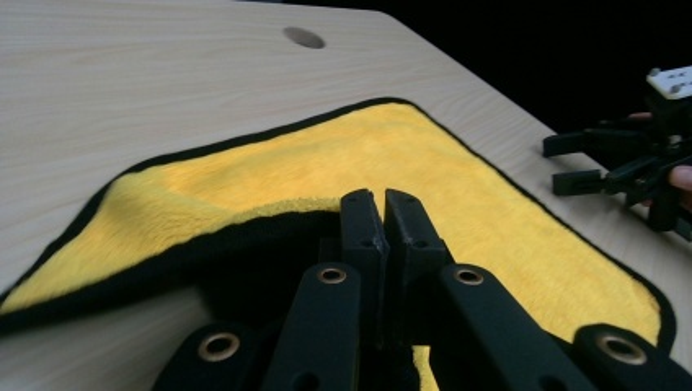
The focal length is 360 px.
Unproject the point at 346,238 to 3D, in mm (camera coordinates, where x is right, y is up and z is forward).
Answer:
(0, -10, 82)

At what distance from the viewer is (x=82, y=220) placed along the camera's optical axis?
164 mm

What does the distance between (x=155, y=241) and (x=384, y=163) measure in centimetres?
17.6

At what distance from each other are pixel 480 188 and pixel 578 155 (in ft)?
0.759

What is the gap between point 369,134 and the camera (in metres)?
0.306

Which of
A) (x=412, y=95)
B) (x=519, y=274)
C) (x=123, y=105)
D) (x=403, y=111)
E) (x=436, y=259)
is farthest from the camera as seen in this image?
(x=412, y=95)

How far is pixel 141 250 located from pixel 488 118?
1.313 feet

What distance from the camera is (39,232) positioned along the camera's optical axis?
155 mm

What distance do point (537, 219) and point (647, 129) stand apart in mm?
166

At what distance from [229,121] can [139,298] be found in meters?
0.142

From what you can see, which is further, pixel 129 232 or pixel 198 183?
pixel 198 183

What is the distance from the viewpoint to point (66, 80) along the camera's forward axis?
8.80 inches

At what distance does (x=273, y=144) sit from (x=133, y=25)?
0.171 metres

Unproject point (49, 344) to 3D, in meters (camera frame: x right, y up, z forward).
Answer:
(-0.109, -0.055, 0.129)

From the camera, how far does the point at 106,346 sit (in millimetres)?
135

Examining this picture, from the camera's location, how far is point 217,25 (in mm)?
348

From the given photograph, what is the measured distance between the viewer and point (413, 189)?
0.897 ft

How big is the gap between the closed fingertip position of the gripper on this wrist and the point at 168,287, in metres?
0.104

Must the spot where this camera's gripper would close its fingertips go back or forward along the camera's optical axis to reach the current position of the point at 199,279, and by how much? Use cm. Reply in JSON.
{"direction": "forward", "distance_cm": 5.2}

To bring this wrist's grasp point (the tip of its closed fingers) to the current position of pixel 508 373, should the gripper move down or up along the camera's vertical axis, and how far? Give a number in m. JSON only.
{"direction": "down", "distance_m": 0.016}

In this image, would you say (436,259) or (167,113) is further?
(167,113)

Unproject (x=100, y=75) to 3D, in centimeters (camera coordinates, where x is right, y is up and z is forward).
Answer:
(-16.7, 8.2, 23.8)

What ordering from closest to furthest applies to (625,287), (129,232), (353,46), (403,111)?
(129,232) < (625,287) < (403,111) < (353,46)

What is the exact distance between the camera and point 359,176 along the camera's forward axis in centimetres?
26.0

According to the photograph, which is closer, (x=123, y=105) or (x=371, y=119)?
(x=123, y=105)

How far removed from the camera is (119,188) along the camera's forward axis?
0.178 m

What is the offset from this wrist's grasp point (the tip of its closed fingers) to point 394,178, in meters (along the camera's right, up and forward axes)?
(0.028, 0.021, 0.162)
